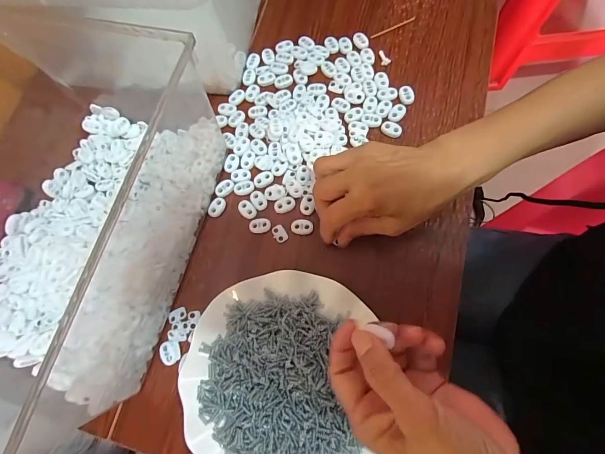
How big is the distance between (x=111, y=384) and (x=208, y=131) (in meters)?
0.261

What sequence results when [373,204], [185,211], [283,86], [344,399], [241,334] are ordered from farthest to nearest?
[283,86] > [185,211] > [241,334] > [373,204] > [344,399]

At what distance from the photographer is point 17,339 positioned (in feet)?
1.053

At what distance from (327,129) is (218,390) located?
0.280m

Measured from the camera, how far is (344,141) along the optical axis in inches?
14.48

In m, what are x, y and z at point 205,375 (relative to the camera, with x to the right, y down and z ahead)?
(-0.088, 0.135, 0.304)

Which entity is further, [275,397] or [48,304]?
[48,304]

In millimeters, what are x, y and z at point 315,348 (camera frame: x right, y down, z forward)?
(12, 109, 300)

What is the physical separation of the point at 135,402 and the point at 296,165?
0.285 m

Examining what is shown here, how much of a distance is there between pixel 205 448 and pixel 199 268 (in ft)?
0.540

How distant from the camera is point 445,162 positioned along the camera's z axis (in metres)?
0.275

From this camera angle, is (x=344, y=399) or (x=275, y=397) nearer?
(x=344, y=399)

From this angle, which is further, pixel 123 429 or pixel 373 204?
pixel 123 429

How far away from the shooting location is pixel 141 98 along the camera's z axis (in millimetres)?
398

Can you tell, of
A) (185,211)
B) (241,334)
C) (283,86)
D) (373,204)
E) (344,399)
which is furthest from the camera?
(283,86)

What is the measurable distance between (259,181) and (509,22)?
2.601 feet

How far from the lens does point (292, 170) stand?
36.8 centimetres

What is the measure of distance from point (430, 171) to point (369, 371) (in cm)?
16.3

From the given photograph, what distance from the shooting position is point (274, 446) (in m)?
0.277

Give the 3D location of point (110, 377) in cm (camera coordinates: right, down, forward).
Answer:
(-15.3, 12.0, 26.7)

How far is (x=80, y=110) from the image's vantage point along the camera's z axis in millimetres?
388

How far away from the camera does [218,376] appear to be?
0.979 ft

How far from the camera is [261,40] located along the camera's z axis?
1.409 feet
